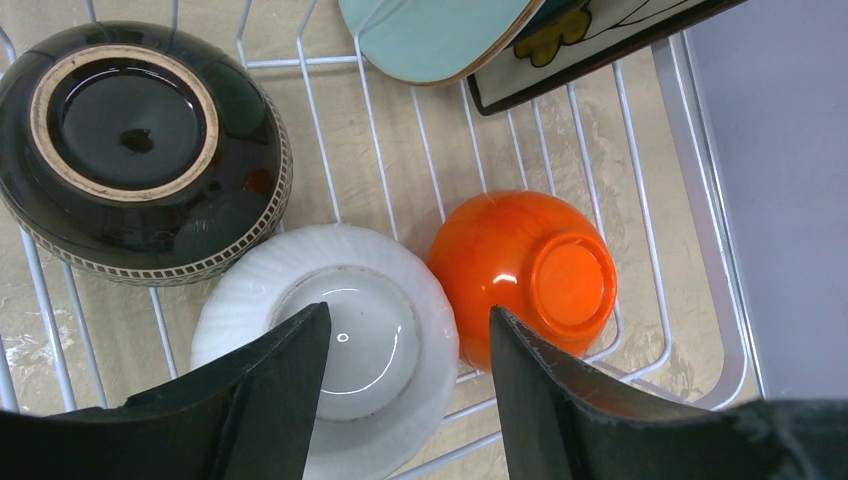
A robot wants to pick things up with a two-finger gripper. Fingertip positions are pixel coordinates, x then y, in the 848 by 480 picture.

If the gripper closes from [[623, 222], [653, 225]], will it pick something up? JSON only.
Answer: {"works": true}

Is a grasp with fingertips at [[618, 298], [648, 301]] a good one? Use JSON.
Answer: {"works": false, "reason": "finger_hits_object"}

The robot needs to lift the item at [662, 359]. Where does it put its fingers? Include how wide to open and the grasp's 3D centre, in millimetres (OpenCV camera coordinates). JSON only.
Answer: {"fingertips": [[615, 275], [670, 270]], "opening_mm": 57, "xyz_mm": [166, 24, 331]}

